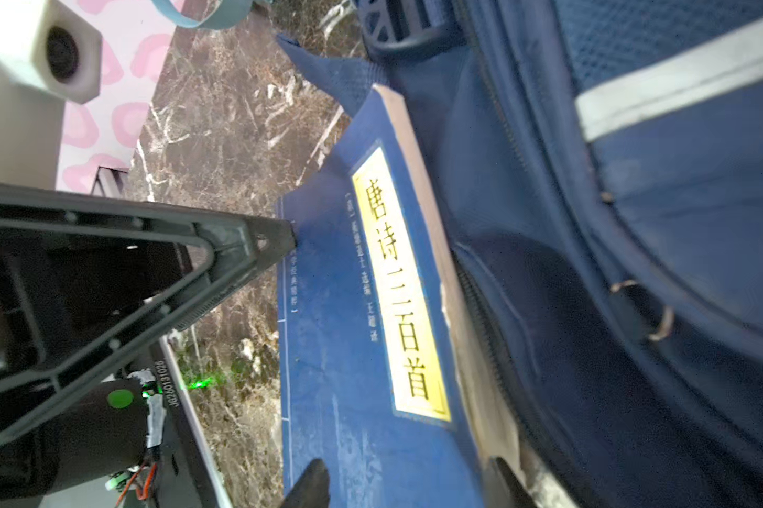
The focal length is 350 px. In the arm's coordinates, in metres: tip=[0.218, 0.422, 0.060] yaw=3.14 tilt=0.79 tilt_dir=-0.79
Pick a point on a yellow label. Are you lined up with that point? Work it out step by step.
Yellow label: pixel (415, 370)
Spot straight below the gripper: (450, 416)
Offset right in the picture ≈ -0.016 m
Offset up in the picture ≈ 0.012 m
Picture right, in the arm's axes = (cos(yaw), sin(yaw)) = (cos(3.14), sin(3.14)) = (-1.000, 0.002)
Picture up, in the arm's axes = (-sin(yaw), cos(yaw)) = (-0.002, -1.000)
Move = offset right * picture right + offset up * picture up = -0.016 * (-1.000, 0.002) + 0.012 * (-0.002, -1.000) = (0.016, -0.012) m
Target = tip + move = (0.218, 0.422) + (0.016, -0.012) = (0.234, 0.410) m
Distance to move = sqrt(0.016^2 + (-0.012)^2) = 0.02000 m
Lined up (within 0.02 m)? 0.02000 >= 0.02, so no
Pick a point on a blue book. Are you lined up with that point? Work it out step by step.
Blue book: pixel (373, 413)
Spot straight below the gripper: (450, 416)
Offset right in the picture ≈ -0.042 m
Offset up in the picture ≈ -0.010 m
Picture right, in the arm's axes = (cos(yaw), sin(yaw)) = (cos(3.14), sin(3.14)) = (-1.000, 0.002)
Picture up, in the arm's axes = (-sin(yaw), cos(yaw)) = (-0.002, -1.000)
Move = offset right * picture right + offset up * picture up = -0.042 * (-1.000, 0.002) + (-0.010) * (-0.002, -1.000) = (0.042, 0.010) m
Target = tip + move = (0.218, 0.422) + (0.042, 0.010) = (0.260, 0.432) m
Distance to move = sqrt(0.042^2 + 0.010^2) = 0.043 m
Lined up (within 0.02 m)? 0.043 >= 0.02, so no
